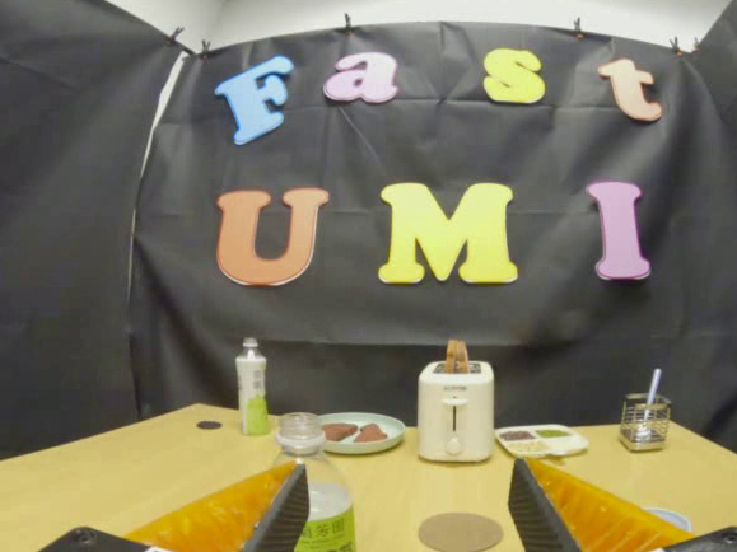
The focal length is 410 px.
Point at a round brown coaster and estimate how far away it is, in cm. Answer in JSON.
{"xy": [461, 533], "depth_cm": 36.8}
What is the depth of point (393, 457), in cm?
63.9
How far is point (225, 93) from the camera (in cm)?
102.4
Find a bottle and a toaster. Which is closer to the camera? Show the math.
Bottle: pixel (318, 533), depth ≈ 19.5 cm
Toaster: pixel (456, 411), depth ≈ 61.8 cm
Depths: 19.5 < 61.8
Closer to the camera: bottle
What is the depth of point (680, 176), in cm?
92.9
